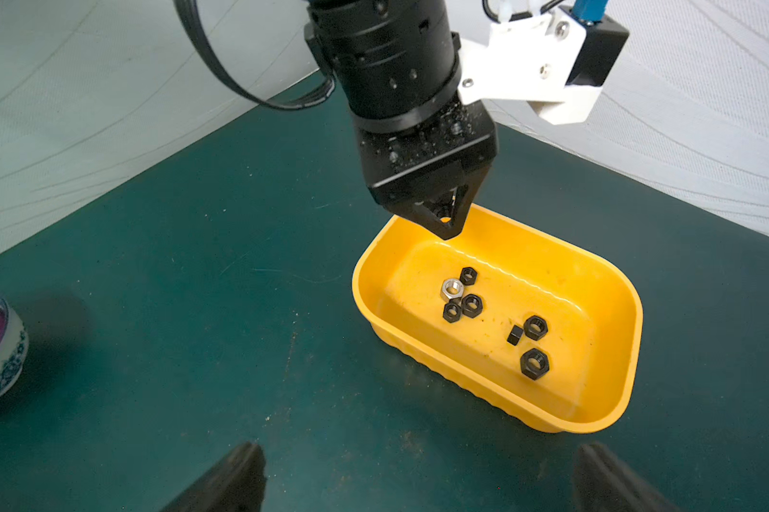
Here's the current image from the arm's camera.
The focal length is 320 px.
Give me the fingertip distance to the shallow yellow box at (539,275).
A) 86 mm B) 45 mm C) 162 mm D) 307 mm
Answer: D
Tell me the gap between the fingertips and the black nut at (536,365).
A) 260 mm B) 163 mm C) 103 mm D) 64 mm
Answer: A
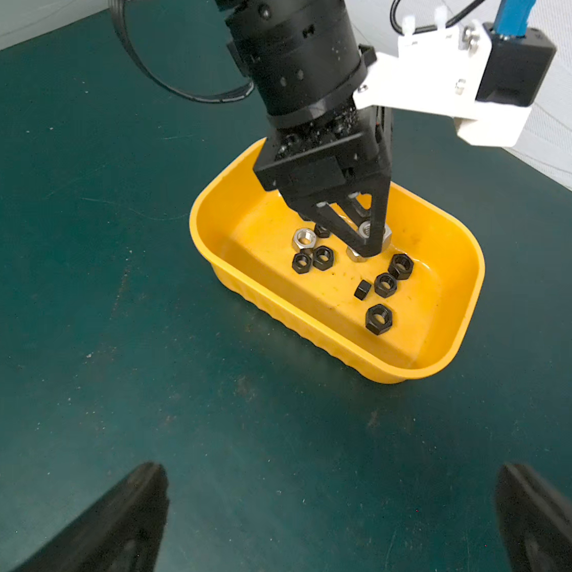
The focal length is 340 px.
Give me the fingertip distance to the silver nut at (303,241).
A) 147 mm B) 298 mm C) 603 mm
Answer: B
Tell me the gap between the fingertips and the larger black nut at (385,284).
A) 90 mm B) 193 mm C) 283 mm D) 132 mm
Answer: C
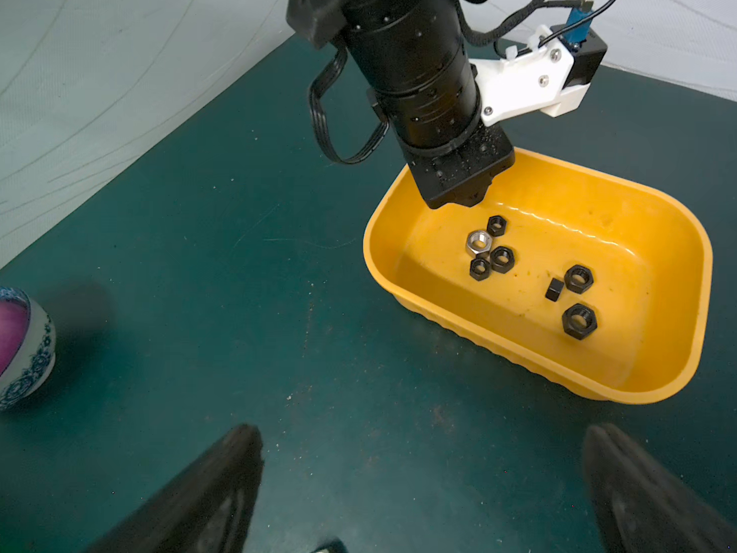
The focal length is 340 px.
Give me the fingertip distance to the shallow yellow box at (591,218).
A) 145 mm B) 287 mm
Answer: B
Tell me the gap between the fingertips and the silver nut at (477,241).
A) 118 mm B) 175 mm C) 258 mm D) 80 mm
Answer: C
